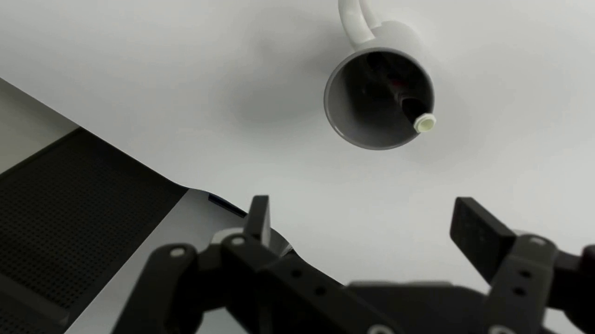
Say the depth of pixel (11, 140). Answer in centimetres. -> 79.4
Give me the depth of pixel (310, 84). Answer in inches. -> 16.1
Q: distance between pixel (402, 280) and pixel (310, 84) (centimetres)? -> 36.8
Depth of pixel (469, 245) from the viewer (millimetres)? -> 144
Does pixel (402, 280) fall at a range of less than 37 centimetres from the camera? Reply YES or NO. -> NO
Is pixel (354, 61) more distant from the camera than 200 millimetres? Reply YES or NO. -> YES
